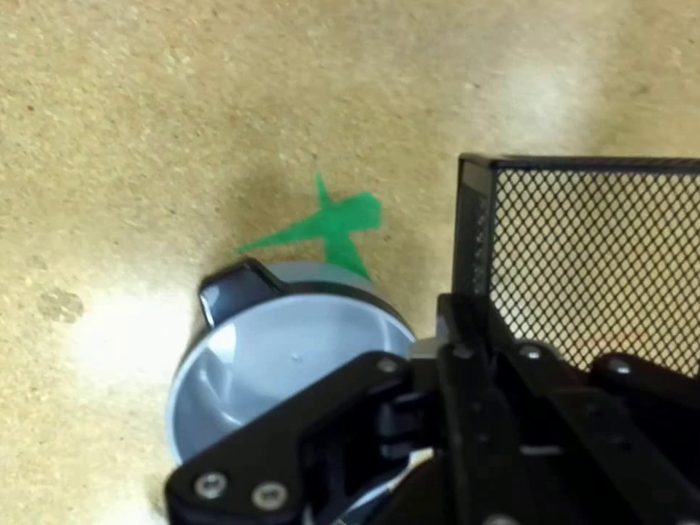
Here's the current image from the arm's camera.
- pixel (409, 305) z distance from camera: 0.31 m
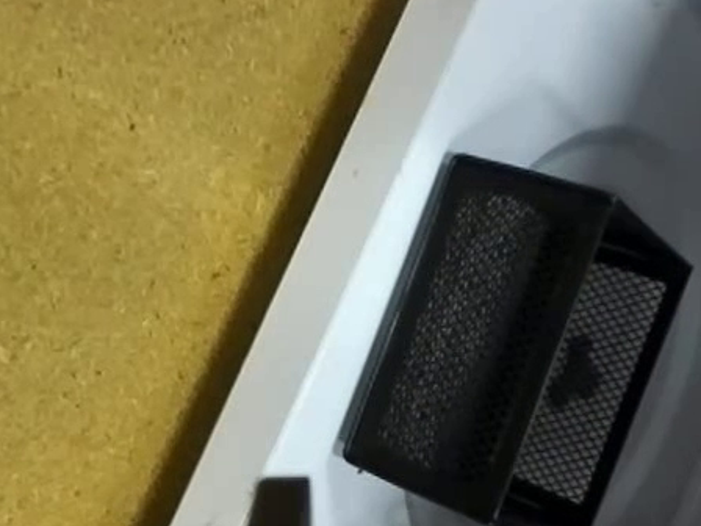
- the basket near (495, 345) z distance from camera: 0.38 m
